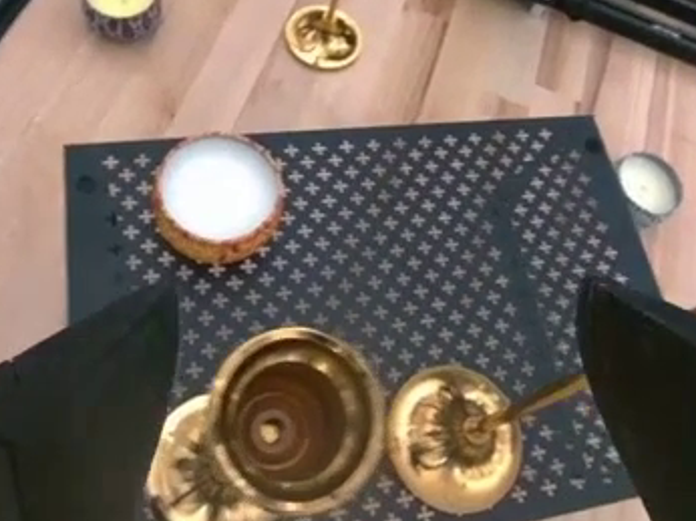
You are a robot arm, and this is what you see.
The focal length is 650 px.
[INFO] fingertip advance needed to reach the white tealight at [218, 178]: 19.9 cm.
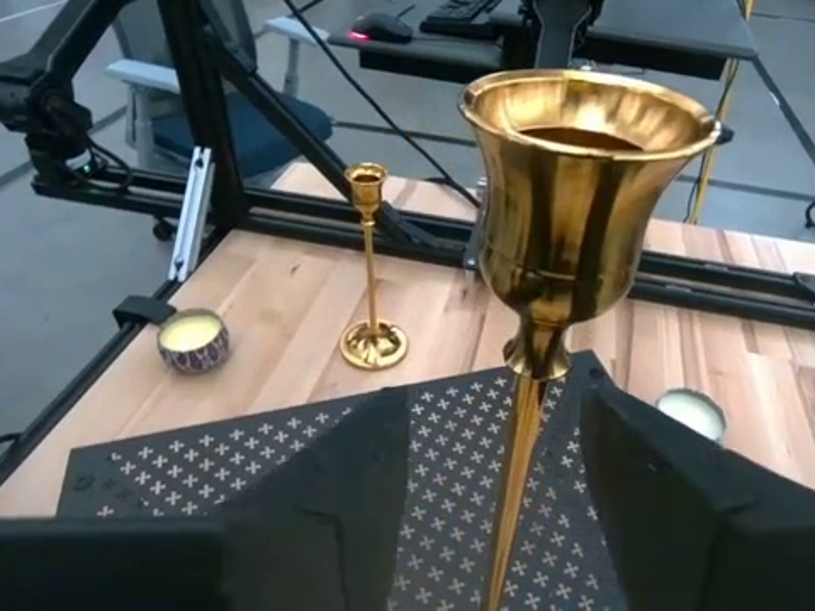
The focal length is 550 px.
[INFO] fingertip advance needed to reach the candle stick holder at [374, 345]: 40.2 cm.
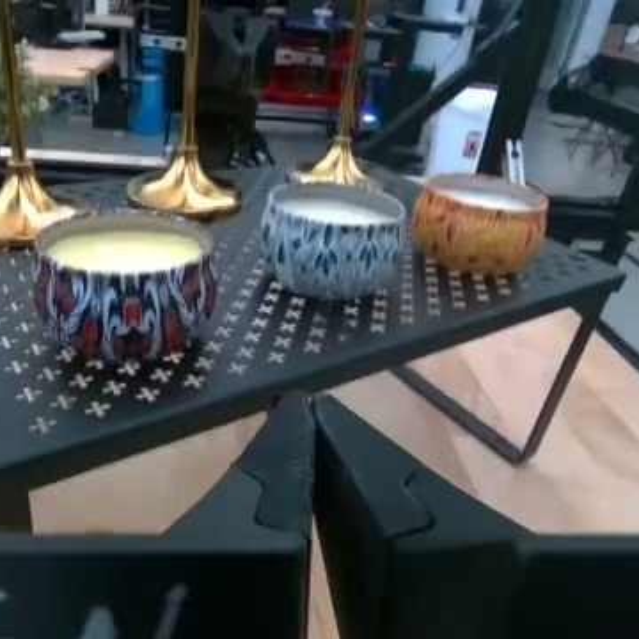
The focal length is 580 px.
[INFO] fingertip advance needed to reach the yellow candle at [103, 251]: 8.8 cm.
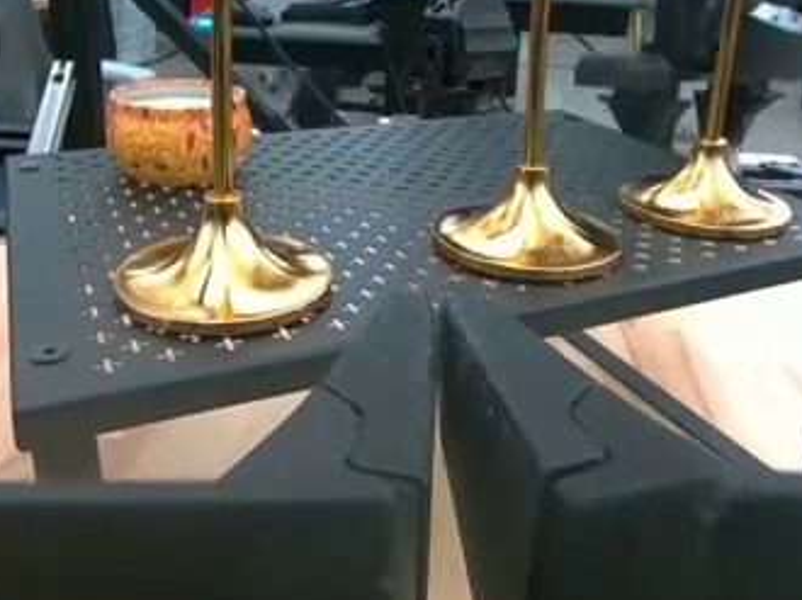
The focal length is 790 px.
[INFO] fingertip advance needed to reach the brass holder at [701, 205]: 19.0 cm.
